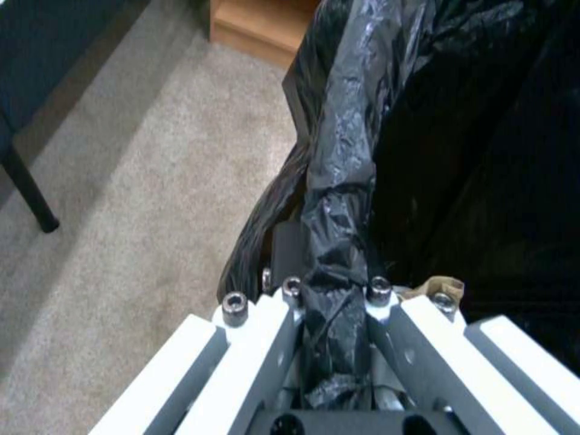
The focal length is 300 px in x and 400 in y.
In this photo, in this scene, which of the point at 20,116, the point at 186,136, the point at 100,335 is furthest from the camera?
the point at 186,136

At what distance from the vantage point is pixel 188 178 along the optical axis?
69.6 centimetres

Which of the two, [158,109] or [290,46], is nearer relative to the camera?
[158,109]

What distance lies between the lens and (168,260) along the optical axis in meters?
0.598

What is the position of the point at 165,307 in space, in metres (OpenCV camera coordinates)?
(-0.233, 0.130, 0.557)

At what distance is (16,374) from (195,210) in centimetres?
35.6

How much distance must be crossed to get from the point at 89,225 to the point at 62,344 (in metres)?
0.178

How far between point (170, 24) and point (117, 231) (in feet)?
1.924

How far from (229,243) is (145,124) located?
0.326m

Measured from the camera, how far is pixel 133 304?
1.783 feet

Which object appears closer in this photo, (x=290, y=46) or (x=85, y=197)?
(x=85, y=197)

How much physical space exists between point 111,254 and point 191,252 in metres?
0.149

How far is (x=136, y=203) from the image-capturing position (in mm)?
634

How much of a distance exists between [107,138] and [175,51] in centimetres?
31.7

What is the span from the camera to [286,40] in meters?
0.935

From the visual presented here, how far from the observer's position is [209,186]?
2.297 ft

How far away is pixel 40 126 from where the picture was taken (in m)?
0.659

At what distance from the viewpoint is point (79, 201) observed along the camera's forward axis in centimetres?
60.5

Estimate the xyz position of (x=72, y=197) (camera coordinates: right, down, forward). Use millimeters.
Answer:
(-445, -27, 604)

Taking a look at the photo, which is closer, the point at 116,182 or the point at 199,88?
the point at 116,182

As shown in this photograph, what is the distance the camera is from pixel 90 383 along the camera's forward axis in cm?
47.5

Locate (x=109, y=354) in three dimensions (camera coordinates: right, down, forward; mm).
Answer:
(-305, 177, 499)

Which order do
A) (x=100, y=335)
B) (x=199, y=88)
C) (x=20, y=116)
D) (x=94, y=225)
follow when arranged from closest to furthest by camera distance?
(x=20, y=116) → (x=100, y=335) → (x=94, y=225) → (x=199, y=88)
